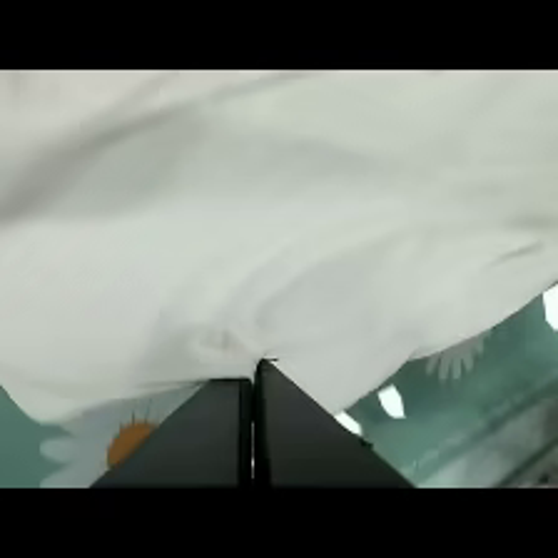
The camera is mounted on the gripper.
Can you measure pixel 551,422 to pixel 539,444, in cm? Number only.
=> 3.0
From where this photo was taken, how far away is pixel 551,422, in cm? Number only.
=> 64.7
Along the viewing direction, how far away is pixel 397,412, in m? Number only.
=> 0.506
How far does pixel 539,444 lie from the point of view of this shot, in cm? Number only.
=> 63.5
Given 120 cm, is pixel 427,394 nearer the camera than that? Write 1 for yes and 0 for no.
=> 1
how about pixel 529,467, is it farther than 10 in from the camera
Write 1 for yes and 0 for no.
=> 1
